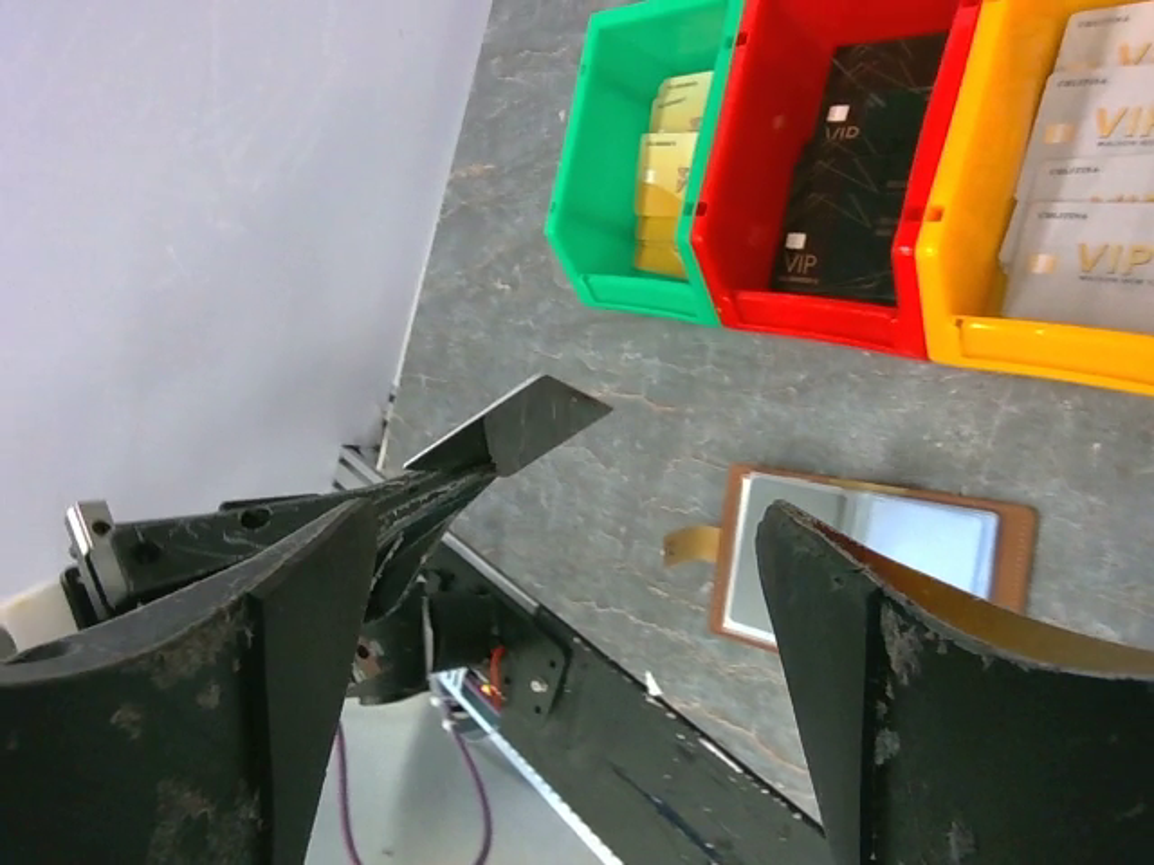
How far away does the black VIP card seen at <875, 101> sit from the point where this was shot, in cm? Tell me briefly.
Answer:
38.0 cm.
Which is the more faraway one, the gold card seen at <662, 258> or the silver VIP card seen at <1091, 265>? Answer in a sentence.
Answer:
The gold card sits farther back.
